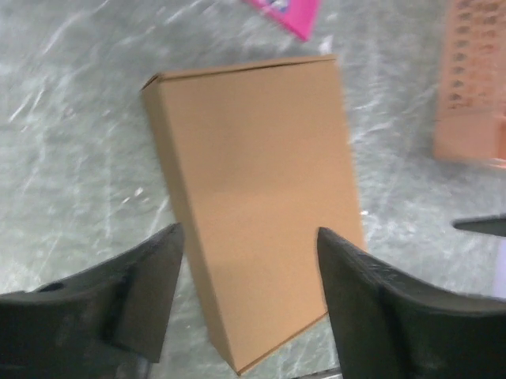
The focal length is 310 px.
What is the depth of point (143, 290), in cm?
9.6
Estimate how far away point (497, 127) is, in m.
0.44
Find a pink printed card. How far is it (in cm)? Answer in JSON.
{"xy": [296, 15], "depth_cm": 34.1}
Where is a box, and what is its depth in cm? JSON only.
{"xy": [251, 136], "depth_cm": 25.8}
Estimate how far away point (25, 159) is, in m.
0.23
